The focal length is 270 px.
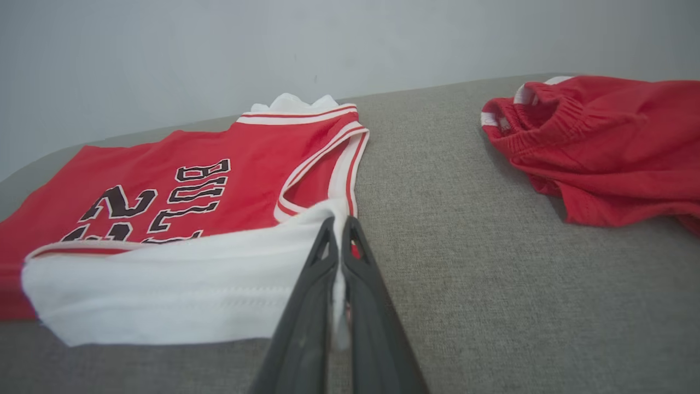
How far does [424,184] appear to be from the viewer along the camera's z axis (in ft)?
0.684

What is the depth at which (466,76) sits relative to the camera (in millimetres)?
515

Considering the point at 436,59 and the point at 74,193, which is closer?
the point at 74,193

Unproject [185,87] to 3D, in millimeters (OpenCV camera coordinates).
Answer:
(-357, -283, 568)

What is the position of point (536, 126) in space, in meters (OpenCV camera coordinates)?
(0.144, -0.071, 0.203)

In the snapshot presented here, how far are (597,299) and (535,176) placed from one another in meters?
0.089

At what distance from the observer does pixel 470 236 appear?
0.171 meters

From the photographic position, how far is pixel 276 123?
0.311 m

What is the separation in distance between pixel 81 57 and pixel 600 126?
0.861 meters

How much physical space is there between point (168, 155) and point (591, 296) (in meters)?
0.384

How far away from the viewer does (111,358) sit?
16.0 cm

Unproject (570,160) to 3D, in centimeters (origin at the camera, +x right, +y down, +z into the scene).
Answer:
(13.5, -3.5, 16.0)

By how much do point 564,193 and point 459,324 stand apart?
107 millimetres

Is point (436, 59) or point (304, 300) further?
point (436, 59)

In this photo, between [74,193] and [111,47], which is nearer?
[74,193]

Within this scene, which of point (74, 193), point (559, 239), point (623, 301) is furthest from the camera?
point (74, 193)

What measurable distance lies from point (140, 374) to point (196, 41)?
0.593 metres

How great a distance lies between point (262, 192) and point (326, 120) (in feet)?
0.398

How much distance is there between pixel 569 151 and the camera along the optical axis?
0.527 ft

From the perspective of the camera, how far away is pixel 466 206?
187 mm

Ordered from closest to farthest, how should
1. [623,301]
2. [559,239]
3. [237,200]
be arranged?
[623,301] < [559,239] < [237,200]

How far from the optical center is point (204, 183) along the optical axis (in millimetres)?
251

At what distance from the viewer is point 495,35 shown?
0.467m
